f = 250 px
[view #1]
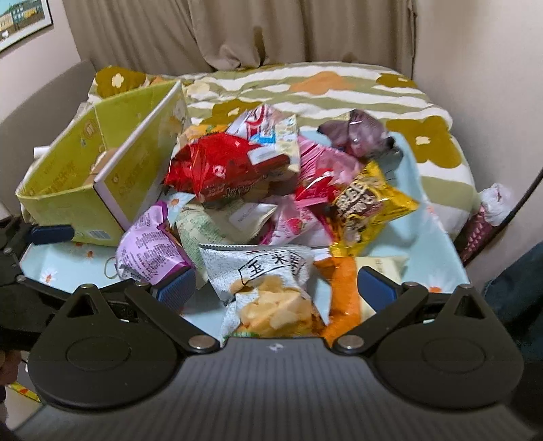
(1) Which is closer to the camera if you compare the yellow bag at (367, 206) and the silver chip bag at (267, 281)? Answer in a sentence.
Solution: Between the silver chip bag at (267, 281) and the yellow bag at (367, 206), the nearer to the camera turns out to be the silver chip bag.
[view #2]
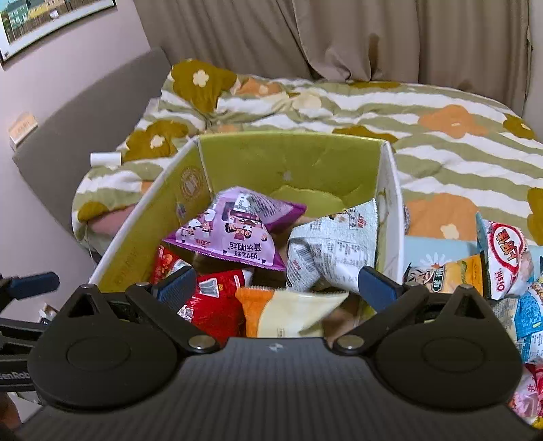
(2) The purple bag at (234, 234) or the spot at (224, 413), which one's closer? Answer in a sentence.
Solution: Between the spot at (224, 413) and the purple bag at (234, 234), the lens is nearest to the spot at (224, 413).
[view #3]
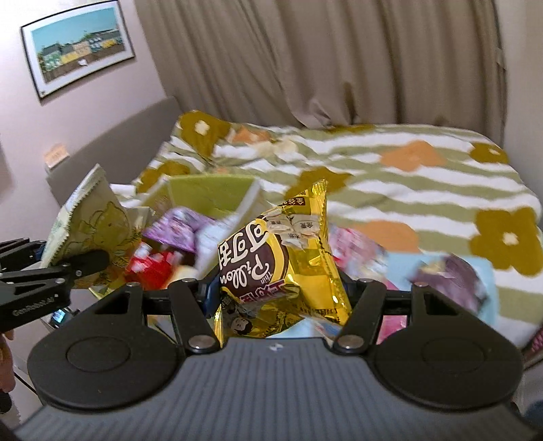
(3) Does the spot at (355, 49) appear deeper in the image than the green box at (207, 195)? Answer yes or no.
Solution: Yes.
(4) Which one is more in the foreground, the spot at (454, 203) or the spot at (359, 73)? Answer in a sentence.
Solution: When the spot at (454, 203) and the spot at (359, 73) are compared by distance to the camera, the closer is the spot at (454, 203).
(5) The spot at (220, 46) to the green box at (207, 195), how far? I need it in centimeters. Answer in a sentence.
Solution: Going straight from the spot at (220, 46) to the green box at (207, 195) covers 124.5 centimetres.
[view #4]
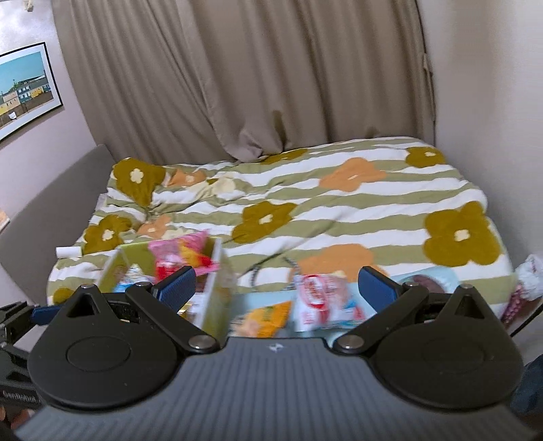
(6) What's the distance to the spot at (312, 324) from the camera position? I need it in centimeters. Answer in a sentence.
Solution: The camera is separated from the spot at (312, 324) by 30.7 centimetres.
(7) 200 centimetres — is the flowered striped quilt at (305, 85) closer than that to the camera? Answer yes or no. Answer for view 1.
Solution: Yes.
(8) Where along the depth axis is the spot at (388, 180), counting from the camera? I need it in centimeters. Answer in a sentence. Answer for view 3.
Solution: The distance between the camera and the spot at (388, 180) comes out to 79.5 centimetres.
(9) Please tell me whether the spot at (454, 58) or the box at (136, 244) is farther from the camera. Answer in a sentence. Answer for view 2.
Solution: Between the spot at (454, 58) and the box at (136, 244), the more distant from the lens is the spot at (454, 58).
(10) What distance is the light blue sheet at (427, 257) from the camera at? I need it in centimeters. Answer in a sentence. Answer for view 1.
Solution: The z-distance from the camera to the light blue sheet at (427, 257) is 22.9 centimetres.
